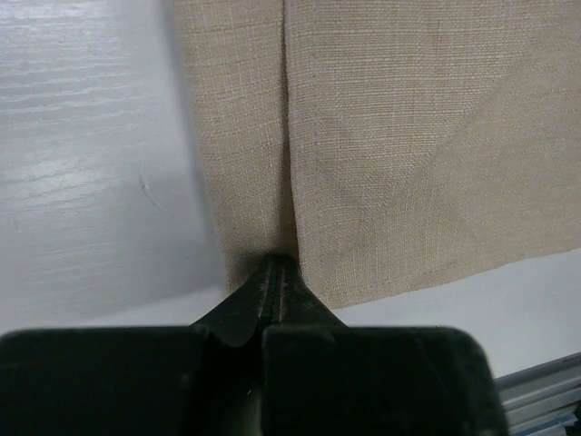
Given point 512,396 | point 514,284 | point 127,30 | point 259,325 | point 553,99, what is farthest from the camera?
point 512,396

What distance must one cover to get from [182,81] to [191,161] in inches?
1.03

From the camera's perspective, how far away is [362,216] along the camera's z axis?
14.4cm

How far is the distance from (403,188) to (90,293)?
0.429 ft

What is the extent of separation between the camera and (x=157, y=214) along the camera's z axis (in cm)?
12.9

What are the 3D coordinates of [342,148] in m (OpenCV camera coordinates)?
(0.018, -0.027, 0.128)

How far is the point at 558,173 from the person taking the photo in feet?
0.541

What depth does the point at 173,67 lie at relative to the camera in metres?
0.107

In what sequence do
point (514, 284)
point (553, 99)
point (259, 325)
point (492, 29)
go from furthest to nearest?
point (514, 284) > point (553, 99) > point (492, 29) > point (259, 325)

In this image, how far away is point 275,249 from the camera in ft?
0.474

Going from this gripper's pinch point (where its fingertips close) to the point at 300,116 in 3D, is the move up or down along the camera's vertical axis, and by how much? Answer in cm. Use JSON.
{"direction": "up", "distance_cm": 5.2}

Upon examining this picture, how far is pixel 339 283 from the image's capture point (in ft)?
0.527

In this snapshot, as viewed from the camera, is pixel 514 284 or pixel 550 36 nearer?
pixel 550 36

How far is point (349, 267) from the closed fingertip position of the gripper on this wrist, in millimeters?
32

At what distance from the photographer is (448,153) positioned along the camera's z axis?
14.3cm

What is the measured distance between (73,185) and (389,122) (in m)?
0.111

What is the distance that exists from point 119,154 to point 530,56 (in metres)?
0.152

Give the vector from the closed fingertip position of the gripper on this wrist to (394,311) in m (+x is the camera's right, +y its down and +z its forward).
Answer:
(0.061, 0.031, 0.042)

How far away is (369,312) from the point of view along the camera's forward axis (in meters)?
0.186

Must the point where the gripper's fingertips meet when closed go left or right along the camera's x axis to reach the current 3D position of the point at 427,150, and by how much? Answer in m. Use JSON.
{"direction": "right", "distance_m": 0.058}

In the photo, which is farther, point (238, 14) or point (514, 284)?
point (514, 284)

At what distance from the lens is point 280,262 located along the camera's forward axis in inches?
5.16

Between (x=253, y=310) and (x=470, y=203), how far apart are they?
11.9 cm

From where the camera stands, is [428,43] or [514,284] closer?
[428,43]

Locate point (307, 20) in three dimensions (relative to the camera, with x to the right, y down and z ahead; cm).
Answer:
(0.4, -6.1, 10.7)

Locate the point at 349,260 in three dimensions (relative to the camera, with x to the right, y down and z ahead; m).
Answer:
(0.024, 0.016, 0.155)

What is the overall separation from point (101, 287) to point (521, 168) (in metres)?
0.185
